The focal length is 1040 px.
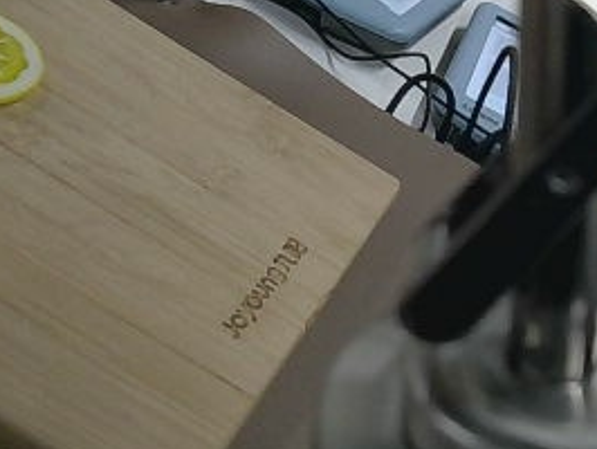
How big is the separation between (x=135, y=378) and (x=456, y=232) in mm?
250

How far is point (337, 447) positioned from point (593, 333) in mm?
48

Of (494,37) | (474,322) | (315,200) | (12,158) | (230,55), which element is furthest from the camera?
(494,37)

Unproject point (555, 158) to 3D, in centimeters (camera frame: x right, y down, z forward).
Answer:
(3.4, -0.9, 13.6)

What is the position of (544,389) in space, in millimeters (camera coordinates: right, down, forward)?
(38, 26, 159)

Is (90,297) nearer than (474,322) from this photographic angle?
No

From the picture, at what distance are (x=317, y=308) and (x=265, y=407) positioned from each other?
0.049m

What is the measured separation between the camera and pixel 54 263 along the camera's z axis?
411 mm

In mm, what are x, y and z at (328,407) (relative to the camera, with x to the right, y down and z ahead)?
(5, 32, 184)

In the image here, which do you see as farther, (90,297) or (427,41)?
(427,41)

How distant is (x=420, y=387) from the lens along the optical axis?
16.7cm

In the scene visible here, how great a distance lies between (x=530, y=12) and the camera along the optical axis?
137 millimetres

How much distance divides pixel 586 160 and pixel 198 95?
0.395 meters

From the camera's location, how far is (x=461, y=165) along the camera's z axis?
0.590 metres

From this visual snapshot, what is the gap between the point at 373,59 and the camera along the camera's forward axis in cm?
79.6

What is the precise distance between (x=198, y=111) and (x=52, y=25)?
79 mm

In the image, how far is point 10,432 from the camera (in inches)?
14.08

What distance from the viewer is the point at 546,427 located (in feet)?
0.504

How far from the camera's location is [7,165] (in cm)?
43.7

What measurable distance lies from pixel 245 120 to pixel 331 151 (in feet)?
0.148

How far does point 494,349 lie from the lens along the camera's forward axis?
0.166 meters

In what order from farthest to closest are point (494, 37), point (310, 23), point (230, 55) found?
point (494, 37) → point (310, 23) → point (230, 55)

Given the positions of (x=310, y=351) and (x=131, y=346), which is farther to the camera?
(x=310, y=351)
